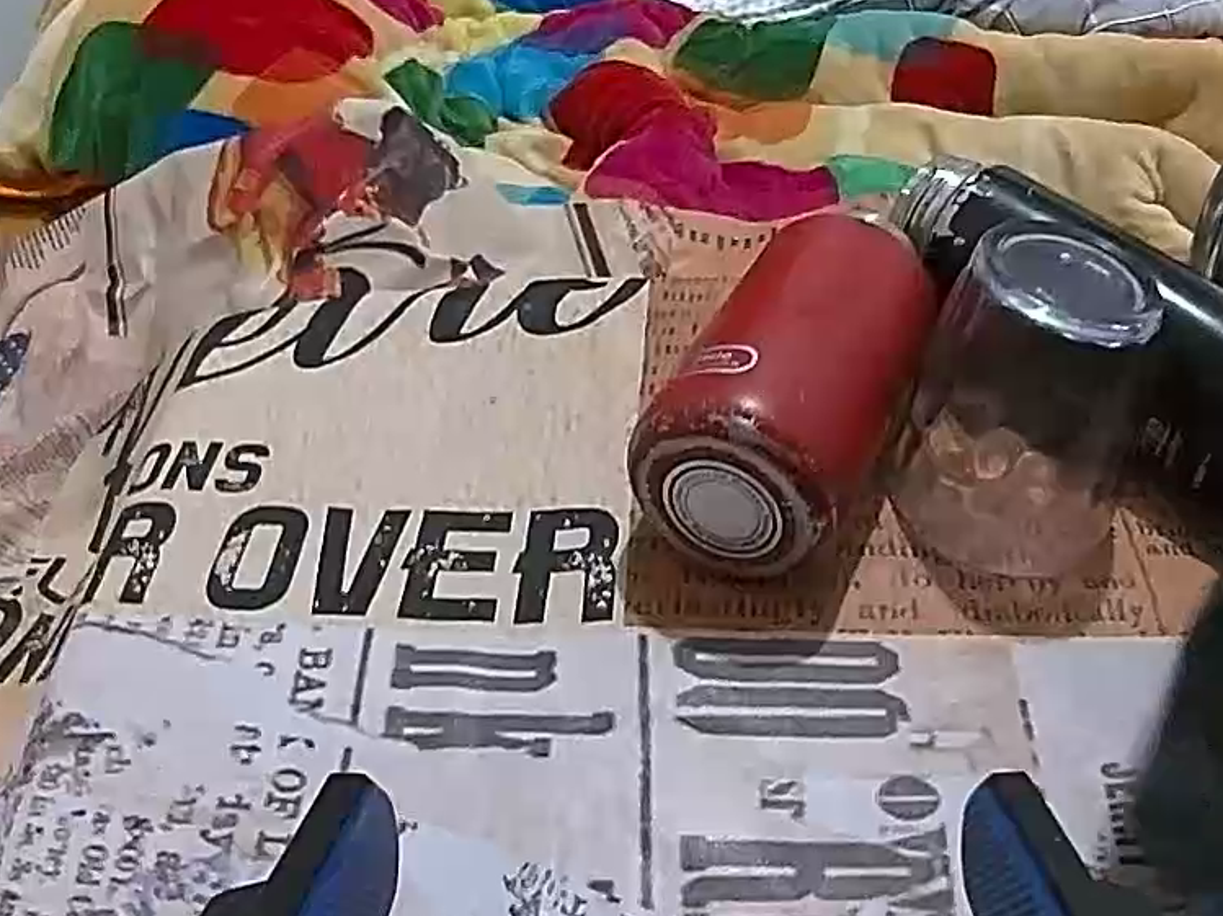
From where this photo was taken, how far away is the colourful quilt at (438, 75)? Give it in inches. 28.4 inches
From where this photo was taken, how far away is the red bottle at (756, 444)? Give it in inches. 9.2 inches
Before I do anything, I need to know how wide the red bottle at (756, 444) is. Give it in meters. 0.056 meters
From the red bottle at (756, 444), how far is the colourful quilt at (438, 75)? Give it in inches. 24.9 inches
